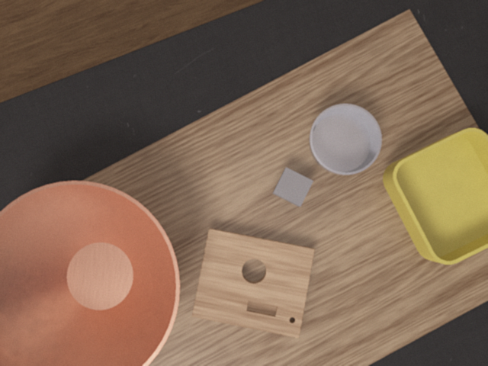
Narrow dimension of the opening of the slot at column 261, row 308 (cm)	1.1
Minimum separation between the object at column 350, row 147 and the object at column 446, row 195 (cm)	1.9
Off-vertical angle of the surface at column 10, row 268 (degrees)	41
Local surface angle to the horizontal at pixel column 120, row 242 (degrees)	46
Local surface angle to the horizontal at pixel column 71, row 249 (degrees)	46
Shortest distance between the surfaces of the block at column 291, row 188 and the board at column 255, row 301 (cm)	3.9
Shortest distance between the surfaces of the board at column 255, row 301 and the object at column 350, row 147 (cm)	7.8
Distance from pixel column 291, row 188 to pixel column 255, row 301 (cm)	11.8
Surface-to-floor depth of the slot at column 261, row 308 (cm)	0.6
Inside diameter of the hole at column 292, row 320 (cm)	0.6
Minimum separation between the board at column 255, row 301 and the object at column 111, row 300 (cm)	4.1
